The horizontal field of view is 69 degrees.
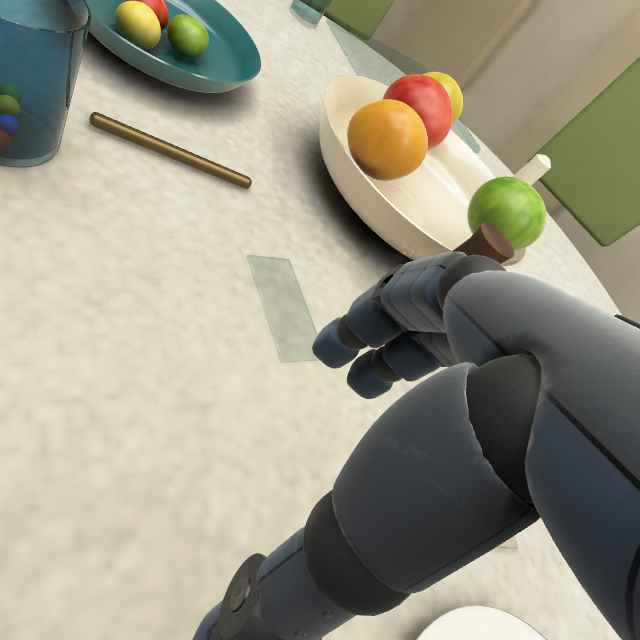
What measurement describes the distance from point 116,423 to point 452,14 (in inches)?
113.28

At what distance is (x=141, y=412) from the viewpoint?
1.117ft

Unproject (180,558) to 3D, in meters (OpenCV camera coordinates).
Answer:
(-0.091, 0.156, 0.301)

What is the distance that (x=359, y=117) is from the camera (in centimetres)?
53.1

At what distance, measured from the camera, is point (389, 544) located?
2.92 inches

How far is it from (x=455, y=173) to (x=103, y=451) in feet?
2.42

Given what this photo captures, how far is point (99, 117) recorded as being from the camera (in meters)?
0.47

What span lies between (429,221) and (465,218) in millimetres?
83

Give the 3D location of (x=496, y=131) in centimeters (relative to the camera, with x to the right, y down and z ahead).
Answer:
(90.1, -96.2, 235.0)

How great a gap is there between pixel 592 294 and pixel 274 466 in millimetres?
929

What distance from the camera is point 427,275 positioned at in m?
0.12

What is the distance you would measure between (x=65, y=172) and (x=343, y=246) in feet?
1.05

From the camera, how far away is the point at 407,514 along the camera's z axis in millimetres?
72

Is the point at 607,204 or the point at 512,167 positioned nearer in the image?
the point at 607,204

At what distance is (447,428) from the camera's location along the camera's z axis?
7.0 centimetres

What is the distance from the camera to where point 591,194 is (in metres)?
1.52

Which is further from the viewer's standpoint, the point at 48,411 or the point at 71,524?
the point at 48,411

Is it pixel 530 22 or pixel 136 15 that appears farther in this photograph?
pixel 530 22

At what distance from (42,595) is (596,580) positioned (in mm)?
302

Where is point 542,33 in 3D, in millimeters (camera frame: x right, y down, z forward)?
(1048, -1349, 2168)

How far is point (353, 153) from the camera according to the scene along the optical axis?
0.55 meters

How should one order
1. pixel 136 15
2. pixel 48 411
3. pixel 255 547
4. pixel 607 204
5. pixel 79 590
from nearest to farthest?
pixel 79 590, pixel 48 411, pixel 255 547, pixel 136 15, pixel 607 204

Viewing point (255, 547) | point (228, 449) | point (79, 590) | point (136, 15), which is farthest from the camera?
point (136, 15)
